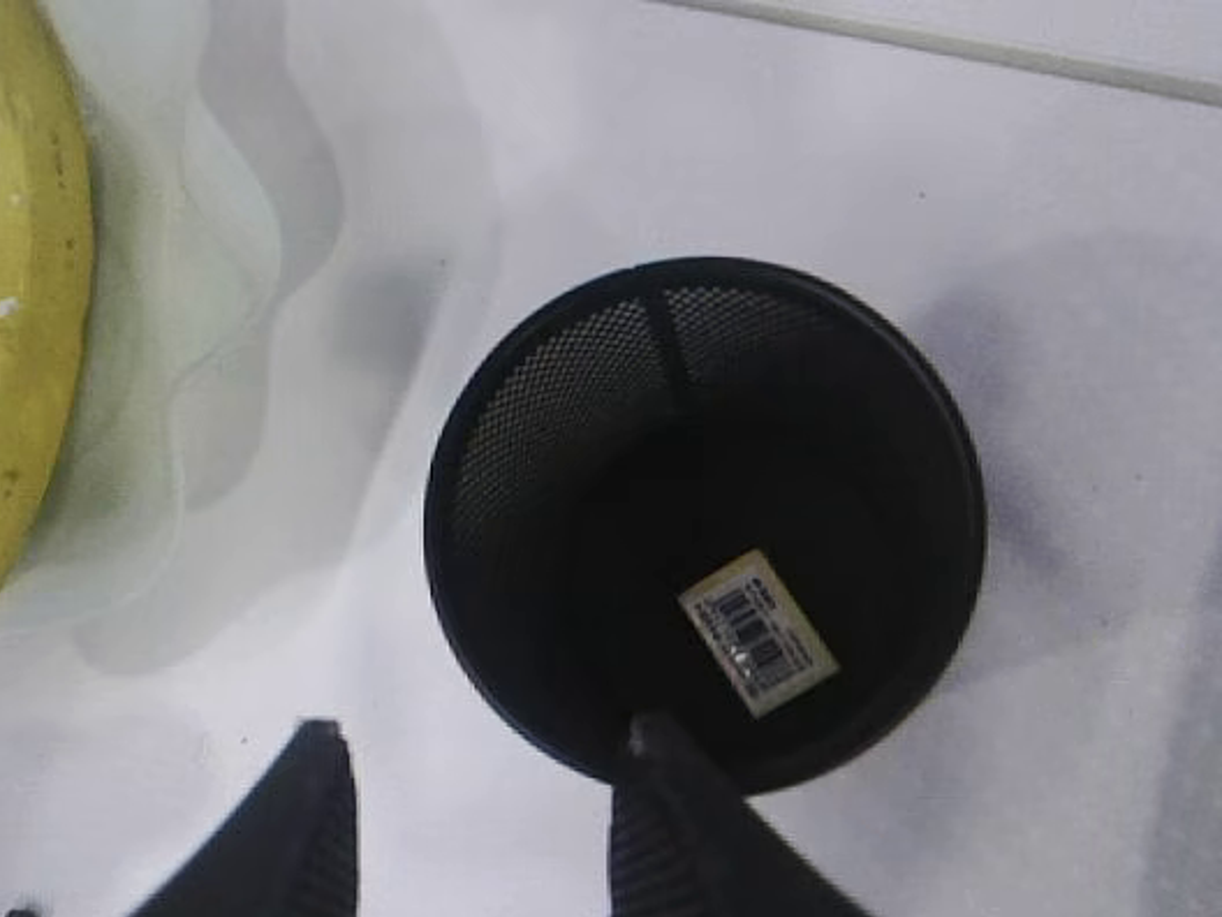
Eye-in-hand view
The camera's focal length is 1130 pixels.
[request] How long is the barcode label near [757, 633], as best you can tell? (in metres) A rough figure will do.
[reply] 0.03 m.
[request] open gripper how much for the barcode label near [757, 633]? (in metres) A rough figure will do.
[reply] 0.02 m.
[request] Please tell me the depth of the barcode label near [757, 633] as seen from the camera. (in metres) A rough figure will do.
[reply] 0.26 m.
[request] Depth of the holder near [551, 417] from the viewer? (in metres) A rough figure will do.
[reply] 0.21 m.
